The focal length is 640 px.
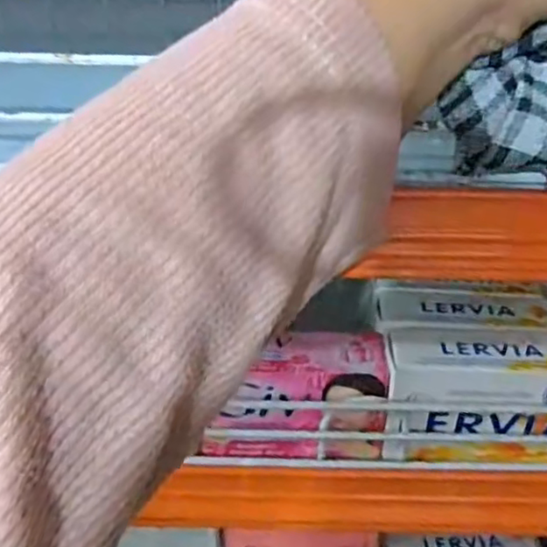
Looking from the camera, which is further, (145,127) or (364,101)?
(364,101)

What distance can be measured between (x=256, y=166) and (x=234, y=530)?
0.276 m

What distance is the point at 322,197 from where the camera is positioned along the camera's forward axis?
0.171 meters

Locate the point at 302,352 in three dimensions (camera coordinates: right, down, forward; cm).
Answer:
(1.4, 3.9, 31.0)

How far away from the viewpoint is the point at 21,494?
5.03 inches

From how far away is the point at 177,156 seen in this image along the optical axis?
0.498 feet

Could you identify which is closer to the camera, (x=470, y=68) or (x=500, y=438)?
(x=470, y=68)

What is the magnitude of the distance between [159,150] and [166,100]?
0.051 feet

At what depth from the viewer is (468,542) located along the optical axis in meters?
0.379

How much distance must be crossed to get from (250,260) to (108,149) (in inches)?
1.69

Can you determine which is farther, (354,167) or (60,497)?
(354,167)

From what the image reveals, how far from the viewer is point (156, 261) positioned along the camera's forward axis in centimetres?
14.5

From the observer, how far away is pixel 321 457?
32.4 centimetres

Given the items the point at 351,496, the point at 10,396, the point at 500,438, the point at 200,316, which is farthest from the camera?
the point at 351,496

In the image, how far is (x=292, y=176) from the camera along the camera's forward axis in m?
0.164

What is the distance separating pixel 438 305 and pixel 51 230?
241 millimetres

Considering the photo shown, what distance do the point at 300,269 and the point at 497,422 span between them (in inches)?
7.17

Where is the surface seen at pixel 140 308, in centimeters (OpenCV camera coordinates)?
(-3.0, 0.8, 14.4)

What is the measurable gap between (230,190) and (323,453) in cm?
20.3

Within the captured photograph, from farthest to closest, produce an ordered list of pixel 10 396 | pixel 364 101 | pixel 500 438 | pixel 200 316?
pixel 500 438
pixel 364 101
pixel 200 316
pixel 10 396

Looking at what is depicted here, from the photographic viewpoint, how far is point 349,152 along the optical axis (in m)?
0.175

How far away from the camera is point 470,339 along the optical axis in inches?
12.21

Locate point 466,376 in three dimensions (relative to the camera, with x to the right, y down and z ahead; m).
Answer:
(0.090, 0.048, 0.293)
